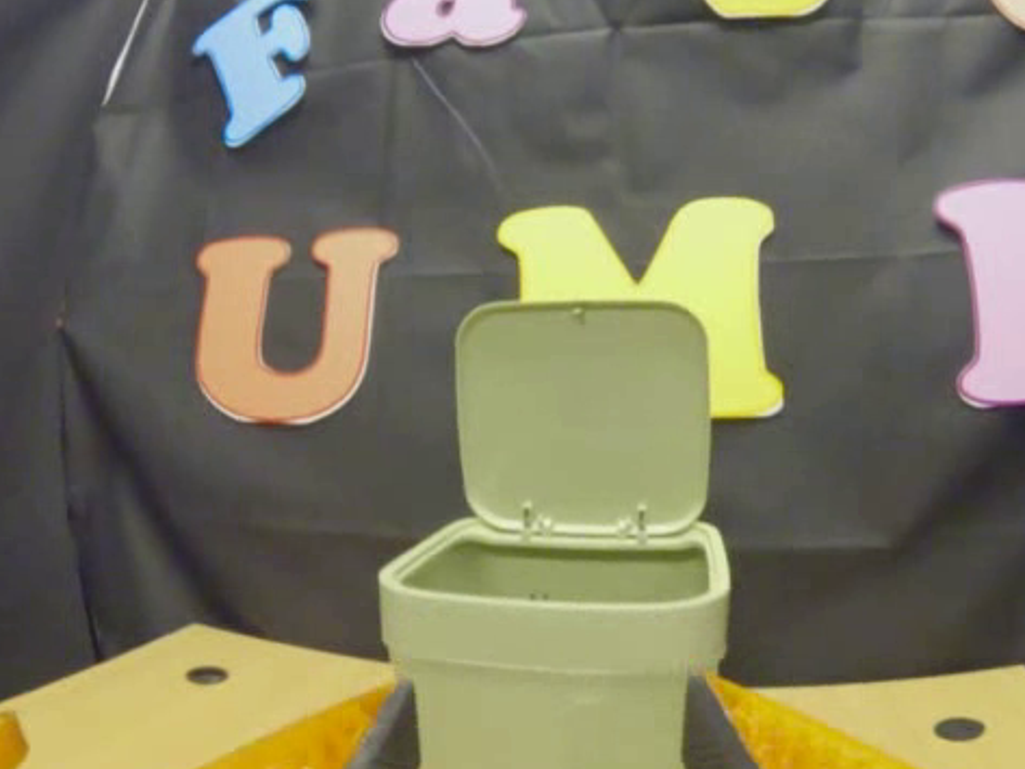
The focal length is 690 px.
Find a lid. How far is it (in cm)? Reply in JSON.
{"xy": [584, 410], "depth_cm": 52.2}
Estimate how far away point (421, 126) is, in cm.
90.4
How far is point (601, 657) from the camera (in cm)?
33.5
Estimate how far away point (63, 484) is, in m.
0.86
